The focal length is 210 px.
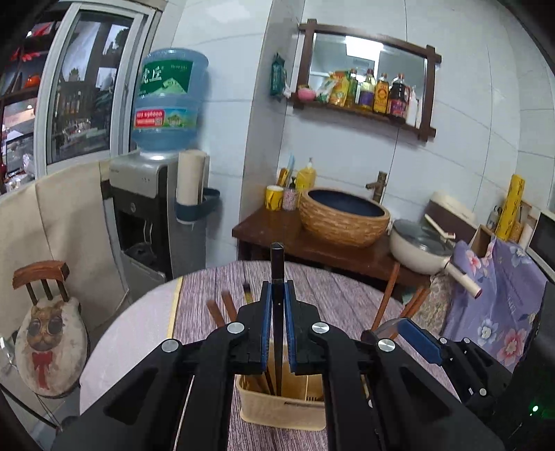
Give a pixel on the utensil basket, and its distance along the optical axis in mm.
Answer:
[277, 409], 169 mm

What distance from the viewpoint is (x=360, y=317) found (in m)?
0.46

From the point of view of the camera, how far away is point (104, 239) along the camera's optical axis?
689 millimetres

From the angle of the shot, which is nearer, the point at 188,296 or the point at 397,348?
the point at 397,348

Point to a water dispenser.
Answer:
[162, 146]

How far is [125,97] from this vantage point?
57.8 centimetres

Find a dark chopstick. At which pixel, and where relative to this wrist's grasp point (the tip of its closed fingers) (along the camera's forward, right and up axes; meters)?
(277,273), offset (-0.010, 0.000, 0.011)

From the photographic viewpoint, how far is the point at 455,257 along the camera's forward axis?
0.60 m

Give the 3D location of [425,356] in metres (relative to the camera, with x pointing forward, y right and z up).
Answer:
(0.117, 0.116, -0.098)

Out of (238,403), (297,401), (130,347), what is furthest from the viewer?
(130,347)

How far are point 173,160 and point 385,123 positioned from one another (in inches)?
37.81

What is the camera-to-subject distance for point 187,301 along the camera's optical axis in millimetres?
424

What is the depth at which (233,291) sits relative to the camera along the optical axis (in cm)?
48.3

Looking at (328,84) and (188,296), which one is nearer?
(188,296)

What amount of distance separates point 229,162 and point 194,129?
0.19 meters

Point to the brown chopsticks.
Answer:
[216,311]

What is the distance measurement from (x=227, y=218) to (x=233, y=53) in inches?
27.09

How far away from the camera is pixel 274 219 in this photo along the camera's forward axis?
0.93m

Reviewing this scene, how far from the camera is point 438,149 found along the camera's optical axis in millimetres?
806

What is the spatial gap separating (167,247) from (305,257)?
49.8 centimetres

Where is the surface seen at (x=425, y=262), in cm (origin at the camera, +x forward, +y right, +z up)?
(60.6, 51.3, -10.3)
